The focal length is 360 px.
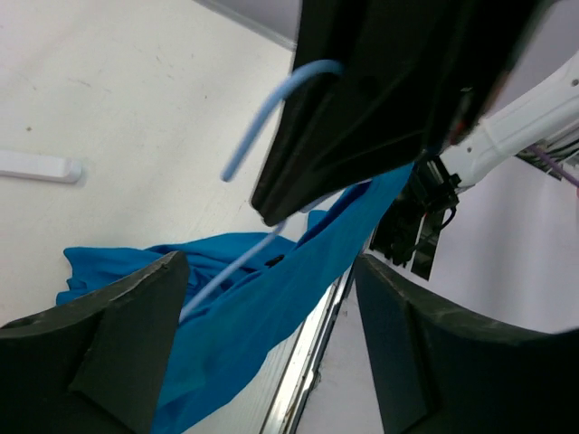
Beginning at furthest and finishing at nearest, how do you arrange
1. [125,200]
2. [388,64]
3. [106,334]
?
[125,200]
[388,64]
[106,334]

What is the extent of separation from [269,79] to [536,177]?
58.2cm

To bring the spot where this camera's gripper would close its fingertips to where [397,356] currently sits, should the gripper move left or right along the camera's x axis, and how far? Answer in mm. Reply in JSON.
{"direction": "right", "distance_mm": 36}

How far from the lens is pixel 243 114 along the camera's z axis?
2.003 feet

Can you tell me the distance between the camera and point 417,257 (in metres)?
0.592

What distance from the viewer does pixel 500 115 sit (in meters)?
0.419

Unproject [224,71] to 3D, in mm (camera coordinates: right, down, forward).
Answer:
(-104, -267, 635)

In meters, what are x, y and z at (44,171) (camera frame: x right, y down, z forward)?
(-0.320, -0.066, 0.473)

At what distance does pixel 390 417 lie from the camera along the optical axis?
0.103 meters

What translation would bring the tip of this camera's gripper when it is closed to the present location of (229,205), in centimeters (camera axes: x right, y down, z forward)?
(-7.6, -3.9, 39.3)

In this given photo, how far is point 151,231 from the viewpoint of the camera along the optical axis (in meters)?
0.500

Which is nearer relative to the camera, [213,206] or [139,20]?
[213,206]

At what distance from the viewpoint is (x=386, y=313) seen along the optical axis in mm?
106

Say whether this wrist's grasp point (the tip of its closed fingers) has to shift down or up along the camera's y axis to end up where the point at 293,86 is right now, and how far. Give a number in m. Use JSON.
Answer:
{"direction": "up", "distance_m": 0.067}

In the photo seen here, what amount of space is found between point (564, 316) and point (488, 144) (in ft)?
1.314

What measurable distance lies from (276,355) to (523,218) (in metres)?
0.547

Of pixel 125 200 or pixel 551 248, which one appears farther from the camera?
pixel 551 248

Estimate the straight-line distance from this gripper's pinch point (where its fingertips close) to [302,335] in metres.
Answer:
0.379

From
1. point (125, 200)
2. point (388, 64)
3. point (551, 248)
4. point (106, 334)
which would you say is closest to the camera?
point (106, 334)

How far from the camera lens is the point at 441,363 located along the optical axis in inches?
2.71

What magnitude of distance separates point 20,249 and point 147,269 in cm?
43.9

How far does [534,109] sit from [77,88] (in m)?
0.631

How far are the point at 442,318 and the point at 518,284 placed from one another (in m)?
0.668

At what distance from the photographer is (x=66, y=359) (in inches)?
2.76

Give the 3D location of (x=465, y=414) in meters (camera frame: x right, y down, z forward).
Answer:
(0.034, 0.036, 0.065)

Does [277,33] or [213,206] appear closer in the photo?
[213,206]

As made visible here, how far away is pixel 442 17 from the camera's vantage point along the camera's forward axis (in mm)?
98
